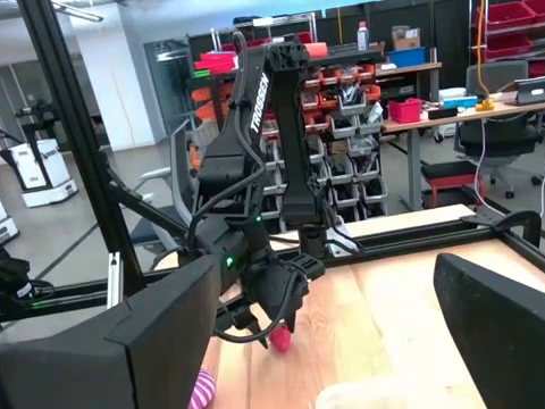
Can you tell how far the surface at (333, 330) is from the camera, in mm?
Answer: 547 millimetres
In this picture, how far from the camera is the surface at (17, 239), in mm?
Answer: 3681 millimetres
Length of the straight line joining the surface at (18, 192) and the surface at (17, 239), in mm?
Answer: 1190 millimetres
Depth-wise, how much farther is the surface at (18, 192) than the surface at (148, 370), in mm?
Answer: 4524 millimetres
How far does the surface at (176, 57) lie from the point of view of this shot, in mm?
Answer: 5364 millimetres
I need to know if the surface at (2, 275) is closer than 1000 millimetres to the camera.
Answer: yes
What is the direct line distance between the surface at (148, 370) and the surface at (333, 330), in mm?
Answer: 520 millimetres
